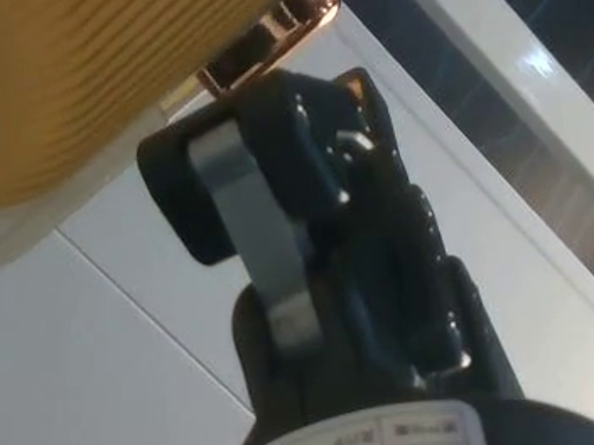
Prompt: What is the depth value of the surface at <557, 108> (meters)?
Response: 1.91 m

Prompt: What depth does the camera see the surface at <498, 145> at (meters)?
Response: 2.09 m

Prompt: Please compute the straight-line distance between the copper handle at <272, 26> and the surface at <419, 34>. (in meters)
Response: 1.73 m

Prompt: So how far away from us is the copper handle at <272, 26> in this picture (meters)?
Response: 0.29 m

Prompt: Please report the distance between the lens and the surface at <0, 278>. (in meters)
Response: 1.21 m

Prompt: How far does the surface at <419, 34> lie from the point of view of this shot (meters)?
Response: 1.98 m

Prompt: So how far away from us is the surface at <549, 83> in this picture (meters)?
Response: 1.89 m

Prompt: What's farther from the viewpoint: the surface at <88, 294> or the surface at <520, 0>?
Response: the surface at <520, 0>

